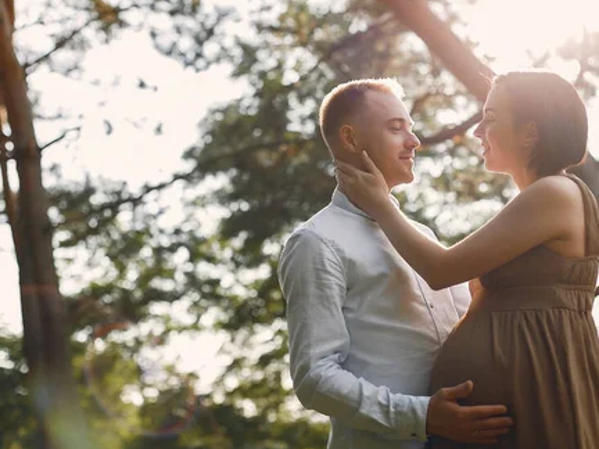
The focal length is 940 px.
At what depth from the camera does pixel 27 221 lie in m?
8.15

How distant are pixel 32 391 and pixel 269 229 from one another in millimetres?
8007

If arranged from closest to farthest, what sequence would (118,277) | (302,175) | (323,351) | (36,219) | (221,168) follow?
(323,351)
(36,219)
(221,168)
(302,175)
(118,277)

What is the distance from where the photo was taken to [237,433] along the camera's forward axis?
2256cm

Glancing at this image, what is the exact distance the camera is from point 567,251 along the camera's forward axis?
8.41 ft

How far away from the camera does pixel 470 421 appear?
7.99 feet

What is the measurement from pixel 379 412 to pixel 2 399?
20.1 meters

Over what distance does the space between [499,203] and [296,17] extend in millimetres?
4930

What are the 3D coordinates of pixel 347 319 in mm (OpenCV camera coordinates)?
(135, 268, 2661)

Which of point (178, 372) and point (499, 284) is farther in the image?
point (178, 372)

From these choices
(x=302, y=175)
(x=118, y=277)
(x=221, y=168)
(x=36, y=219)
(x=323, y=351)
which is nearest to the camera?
(x=323, y=351)

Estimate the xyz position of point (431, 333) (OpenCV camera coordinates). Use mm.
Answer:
(386, 317, 2738)

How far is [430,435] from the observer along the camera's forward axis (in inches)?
102

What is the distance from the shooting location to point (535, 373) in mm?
2476

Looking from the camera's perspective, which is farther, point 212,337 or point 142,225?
point 212,337

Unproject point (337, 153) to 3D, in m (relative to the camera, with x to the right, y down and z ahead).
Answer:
(0.12, -0.22, 2.96)

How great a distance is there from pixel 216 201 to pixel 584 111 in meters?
13.3

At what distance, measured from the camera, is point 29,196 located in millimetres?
8132

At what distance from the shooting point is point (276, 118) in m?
13.0

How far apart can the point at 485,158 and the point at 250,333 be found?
18.0 metres

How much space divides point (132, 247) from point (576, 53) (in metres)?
7.97

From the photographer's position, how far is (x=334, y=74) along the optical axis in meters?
10.1

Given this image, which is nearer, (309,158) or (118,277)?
(309,158)
